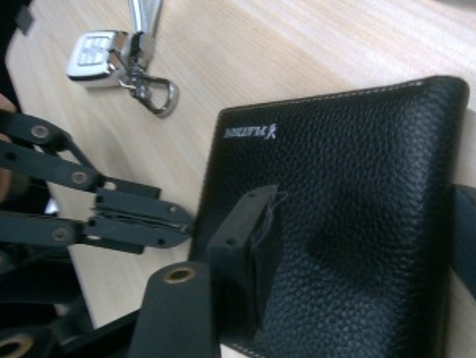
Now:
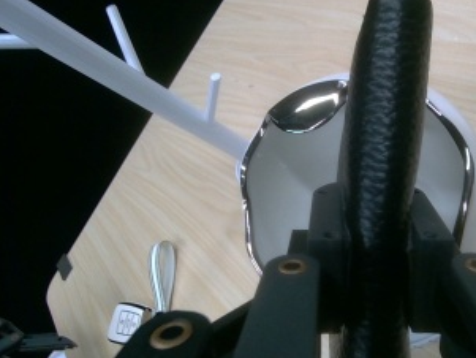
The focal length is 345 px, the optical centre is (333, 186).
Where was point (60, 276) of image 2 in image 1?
[21, 33]
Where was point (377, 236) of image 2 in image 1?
moved
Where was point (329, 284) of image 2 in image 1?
on the gripper
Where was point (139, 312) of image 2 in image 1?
[109, 35]
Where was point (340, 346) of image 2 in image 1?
on the gripper
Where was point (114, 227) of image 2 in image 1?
out of view
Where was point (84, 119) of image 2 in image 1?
out of view
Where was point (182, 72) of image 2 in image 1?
out of view
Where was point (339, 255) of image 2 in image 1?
on the gripper
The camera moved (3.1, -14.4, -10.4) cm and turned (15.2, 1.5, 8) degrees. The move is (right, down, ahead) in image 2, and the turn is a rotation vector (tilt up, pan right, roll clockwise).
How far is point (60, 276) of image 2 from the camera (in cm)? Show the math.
In image 1: (21, 33)
Lens distortion: small
With the camera's turn undone = (21, 33) rotated by (-15.2, -1.5, -8) degrees = (13, 173)
Shift in y = 173 − 276 = -103 px
Pixels from centre = 173 − 186 = -13 px
Depth = (focal length × move down − pixels from centre × move ahead) / shift = (345 × (-14.4) − (-13) × (-10.4)) / (-103) = (-4968 − 135.2) / (-103) = -5103.2 / (-103) = 49.5 cm
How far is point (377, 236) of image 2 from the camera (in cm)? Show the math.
In image 1: it moved, so can't triangulate
Depth by eye ≈ 8.1 cm
